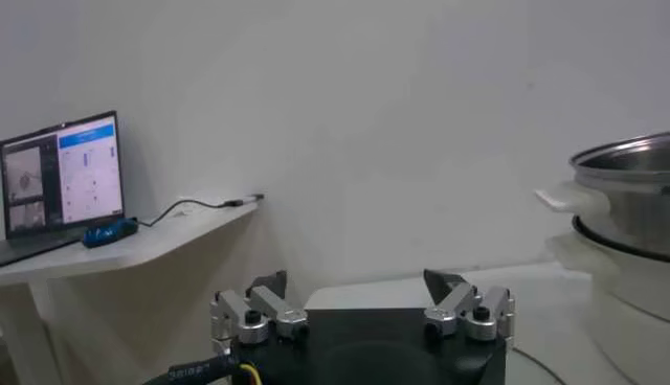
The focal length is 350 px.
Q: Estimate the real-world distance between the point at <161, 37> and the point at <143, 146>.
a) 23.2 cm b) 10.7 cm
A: a) 23.2 cm
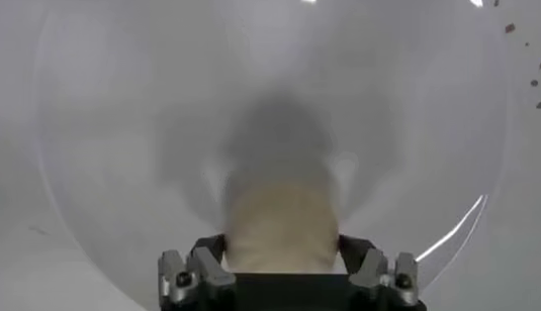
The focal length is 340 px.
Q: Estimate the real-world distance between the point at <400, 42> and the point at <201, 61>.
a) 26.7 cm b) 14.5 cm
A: b) 14.5 cm
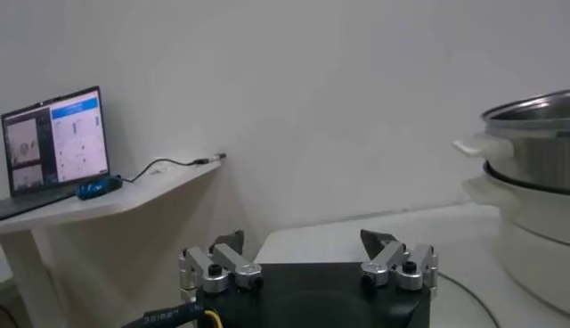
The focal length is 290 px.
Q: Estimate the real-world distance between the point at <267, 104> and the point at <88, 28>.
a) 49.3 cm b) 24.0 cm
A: a) 49.3 cm
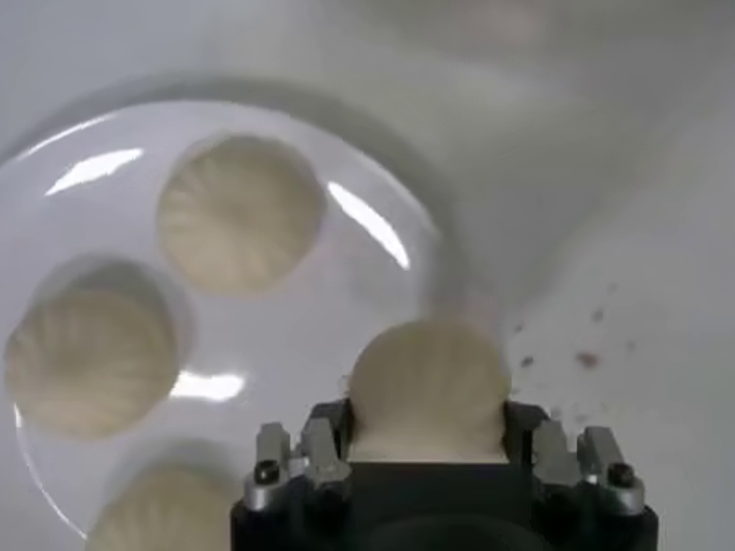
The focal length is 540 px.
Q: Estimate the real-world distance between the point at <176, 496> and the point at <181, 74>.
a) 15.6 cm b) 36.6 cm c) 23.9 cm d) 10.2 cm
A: c) 23.9 cm
